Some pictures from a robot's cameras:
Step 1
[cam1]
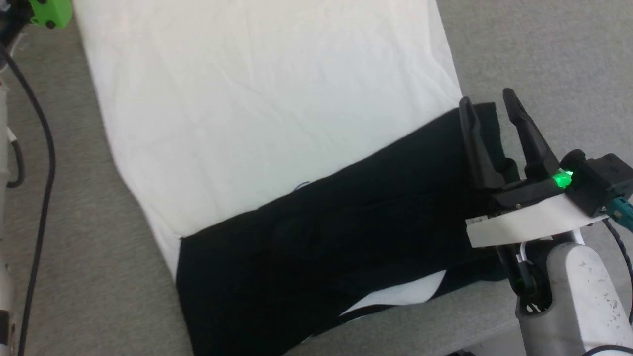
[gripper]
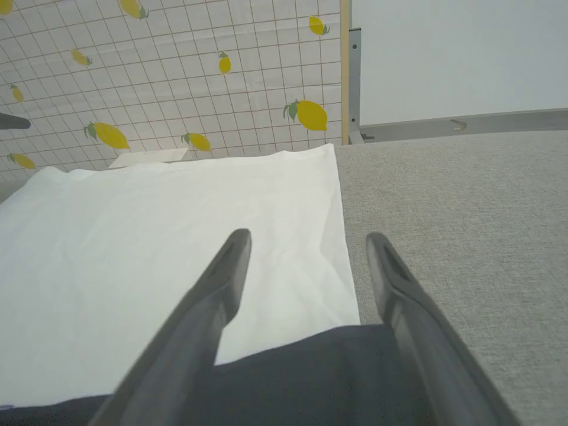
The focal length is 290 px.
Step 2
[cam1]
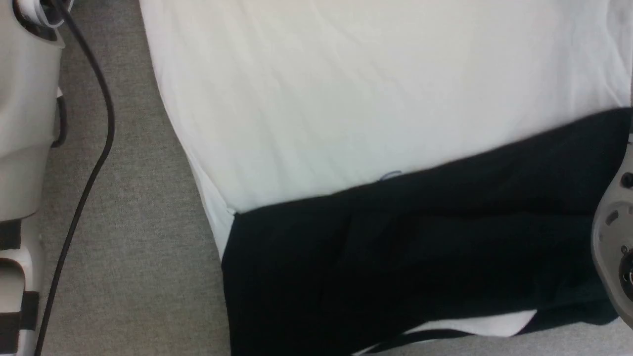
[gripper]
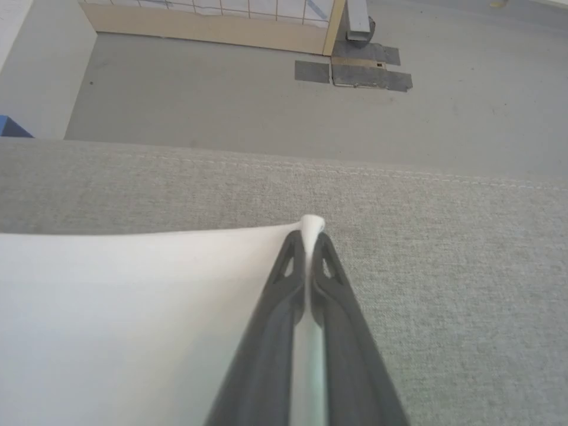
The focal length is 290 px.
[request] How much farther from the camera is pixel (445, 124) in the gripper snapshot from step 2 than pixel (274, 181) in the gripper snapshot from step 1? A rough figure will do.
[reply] 31 centimeters
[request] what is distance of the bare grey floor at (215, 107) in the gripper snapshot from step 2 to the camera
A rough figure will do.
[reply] 56 centimeters
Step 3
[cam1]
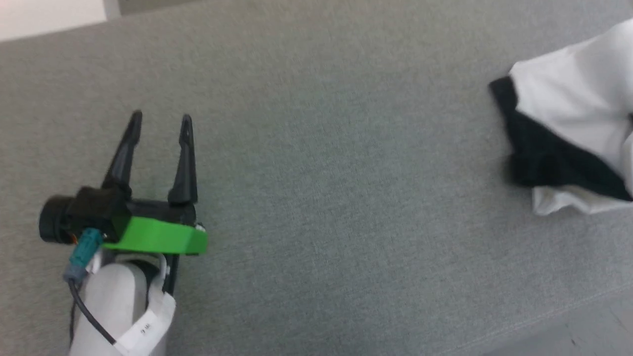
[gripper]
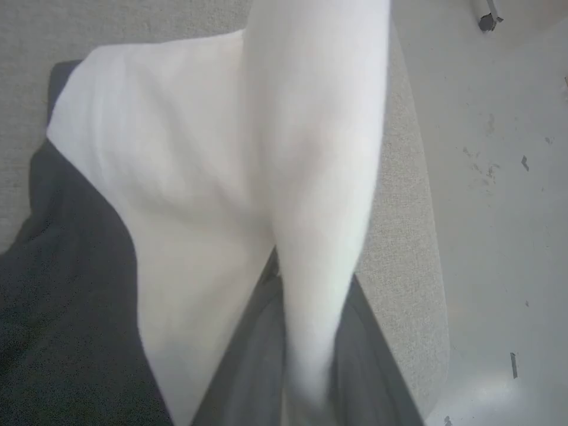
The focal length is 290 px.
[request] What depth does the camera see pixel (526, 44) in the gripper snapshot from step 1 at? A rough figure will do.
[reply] 80 centimeters
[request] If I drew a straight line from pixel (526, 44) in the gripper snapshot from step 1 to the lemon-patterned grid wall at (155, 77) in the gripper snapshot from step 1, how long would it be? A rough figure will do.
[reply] 105 centimeters
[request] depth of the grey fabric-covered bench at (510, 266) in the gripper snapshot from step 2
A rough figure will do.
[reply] 14 centimeters
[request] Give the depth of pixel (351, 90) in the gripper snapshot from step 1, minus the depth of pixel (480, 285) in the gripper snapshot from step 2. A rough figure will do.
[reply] 76 centimeters
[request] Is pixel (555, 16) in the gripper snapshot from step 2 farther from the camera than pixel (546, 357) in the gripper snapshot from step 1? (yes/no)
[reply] yes
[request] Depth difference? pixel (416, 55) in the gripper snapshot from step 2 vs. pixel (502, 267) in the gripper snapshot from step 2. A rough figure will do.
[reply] 50 centimeters
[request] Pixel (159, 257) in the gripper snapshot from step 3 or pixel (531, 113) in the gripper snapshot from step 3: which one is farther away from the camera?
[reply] pixel (531, 113) in the gripper snapshot from step 3
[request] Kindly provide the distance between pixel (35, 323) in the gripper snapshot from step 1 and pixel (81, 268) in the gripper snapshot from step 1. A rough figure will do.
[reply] 4 centimeters
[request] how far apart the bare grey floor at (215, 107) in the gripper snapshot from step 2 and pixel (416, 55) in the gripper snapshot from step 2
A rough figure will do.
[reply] 46 centimeters
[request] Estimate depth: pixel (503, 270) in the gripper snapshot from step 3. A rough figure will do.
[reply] 81 centimeters
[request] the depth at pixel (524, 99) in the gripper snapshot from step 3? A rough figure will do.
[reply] 106 centimeters
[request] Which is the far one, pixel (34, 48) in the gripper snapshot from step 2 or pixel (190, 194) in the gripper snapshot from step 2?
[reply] pixel (34, 48) in the gripper snapshot from step 2
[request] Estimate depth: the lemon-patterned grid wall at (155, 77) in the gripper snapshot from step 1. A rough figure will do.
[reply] 76 centimeters
